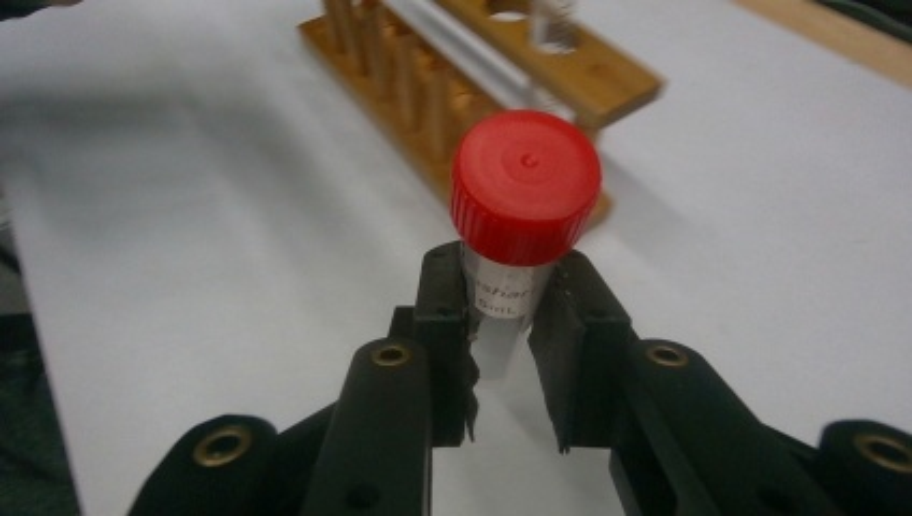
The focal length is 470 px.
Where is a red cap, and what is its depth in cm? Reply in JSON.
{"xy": [528, 168], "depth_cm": 5.3}
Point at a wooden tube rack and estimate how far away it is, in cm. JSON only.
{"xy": [596, 78], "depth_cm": 17.9}
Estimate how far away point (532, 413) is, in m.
0.193
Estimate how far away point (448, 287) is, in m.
0.082
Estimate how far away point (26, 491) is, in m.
0.235
